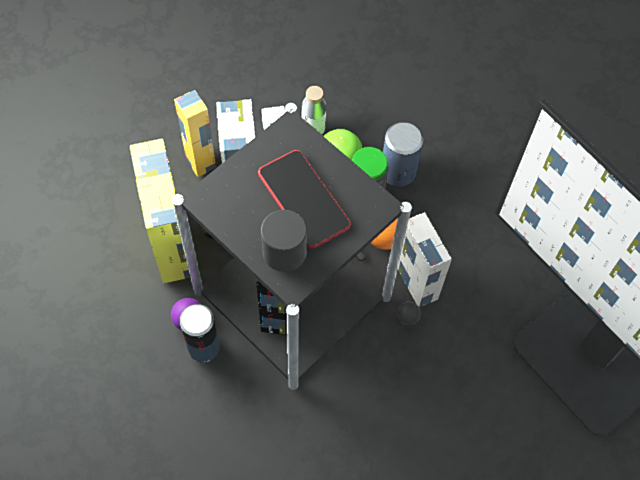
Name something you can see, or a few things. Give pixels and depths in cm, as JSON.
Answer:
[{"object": "cylinder", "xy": [284, 240], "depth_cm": 127.0}, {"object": "phone", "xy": [305, 197], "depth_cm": 136.9}]

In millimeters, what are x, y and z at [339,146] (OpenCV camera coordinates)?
(35, -166, 1721)

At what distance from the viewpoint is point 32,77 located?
73.28 inches

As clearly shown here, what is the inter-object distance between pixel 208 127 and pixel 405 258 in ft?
1.323

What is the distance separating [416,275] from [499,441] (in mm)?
300

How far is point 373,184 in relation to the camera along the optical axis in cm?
139.1

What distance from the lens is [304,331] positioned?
1.629 meters

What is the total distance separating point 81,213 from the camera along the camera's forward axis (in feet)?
5.691

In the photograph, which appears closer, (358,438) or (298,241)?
(298,241)

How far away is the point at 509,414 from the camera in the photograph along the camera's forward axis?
5.213ft

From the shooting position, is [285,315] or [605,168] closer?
[605,168]

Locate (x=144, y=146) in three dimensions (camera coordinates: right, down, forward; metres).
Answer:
(-0.282, -0.150, 1.551)

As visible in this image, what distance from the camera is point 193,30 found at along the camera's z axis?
6.296 ft

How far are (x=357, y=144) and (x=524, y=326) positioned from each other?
0.434 m

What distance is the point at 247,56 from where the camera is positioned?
1.894m

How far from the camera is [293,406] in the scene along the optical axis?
158.7 centimetres

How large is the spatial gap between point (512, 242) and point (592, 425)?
0.349 m

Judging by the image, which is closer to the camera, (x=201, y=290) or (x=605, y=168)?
(x=605, y=168)
